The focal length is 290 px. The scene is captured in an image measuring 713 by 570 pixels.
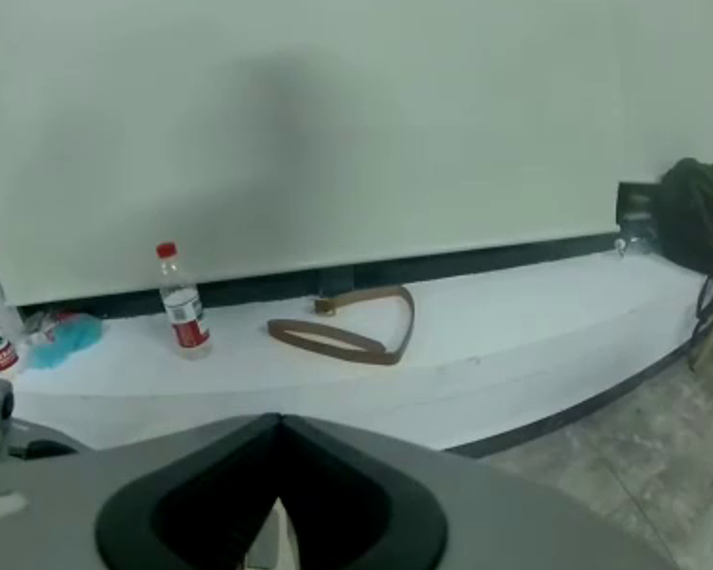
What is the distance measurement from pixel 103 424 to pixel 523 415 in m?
0.92

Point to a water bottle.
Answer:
(177, 299)

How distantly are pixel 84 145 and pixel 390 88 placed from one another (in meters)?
0.60

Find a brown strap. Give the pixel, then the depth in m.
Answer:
[341,339], 0.508 m

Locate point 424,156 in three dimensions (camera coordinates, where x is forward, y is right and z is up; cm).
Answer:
(54.3, 14.0, 24.7)

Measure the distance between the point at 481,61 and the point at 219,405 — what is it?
82.1 centimetres

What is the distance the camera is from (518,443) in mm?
730

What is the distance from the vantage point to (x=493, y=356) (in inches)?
20.09

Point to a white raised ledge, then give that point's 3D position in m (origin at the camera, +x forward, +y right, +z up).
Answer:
(527, 331), at (0.552, 0.341, -0.090)

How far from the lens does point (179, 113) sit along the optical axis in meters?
0.40

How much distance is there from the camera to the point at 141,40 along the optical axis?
12.70 inches

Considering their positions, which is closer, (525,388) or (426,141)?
(426,141)

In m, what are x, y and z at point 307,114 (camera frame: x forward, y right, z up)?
(0.462, -0.076, 0.304)

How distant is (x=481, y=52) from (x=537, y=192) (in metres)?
0.33

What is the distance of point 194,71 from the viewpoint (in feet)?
1.24

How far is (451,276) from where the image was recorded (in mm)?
777

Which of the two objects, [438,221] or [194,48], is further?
[438,221]

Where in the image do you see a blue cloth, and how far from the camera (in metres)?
(63, 339), 0.453 metres

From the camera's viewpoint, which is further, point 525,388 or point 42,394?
point 525,388

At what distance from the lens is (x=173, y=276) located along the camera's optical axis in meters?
0.41

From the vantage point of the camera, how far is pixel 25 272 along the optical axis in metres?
0.40
